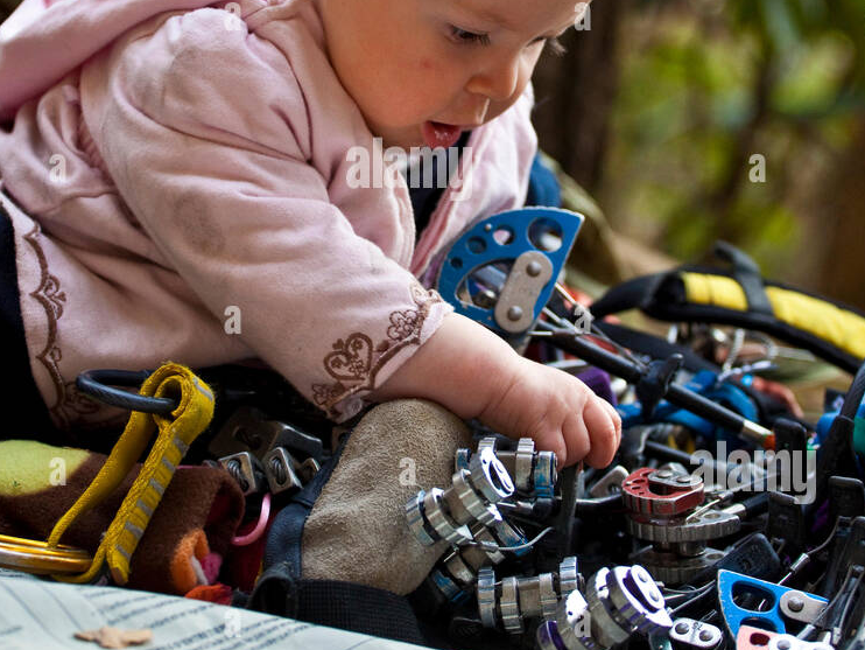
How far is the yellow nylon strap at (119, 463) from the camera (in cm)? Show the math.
Opposite edges: (189, 368), (77, 581)
True size ~ 17.0 cm
Apparent size = sqrt((189 - 77)**2 + (581 - 368)**2) = 241 px
Focal length ~ 1400 px
Distance = focal length * true size / apparent size = 1400 * 17.0 / 241 = 98.8 cm
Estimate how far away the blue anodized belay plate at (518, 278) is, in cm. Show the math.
Opposite edges: (566, 209), (494, 333)
True size ~ 12.6 cm
Apparent size = sqrt((566 - 494)**2 + (333 - 209)**2) = 143 px
Distance = focal length * true size / apparent size = 1400 * 12.6 / 143 = 123.4 cm
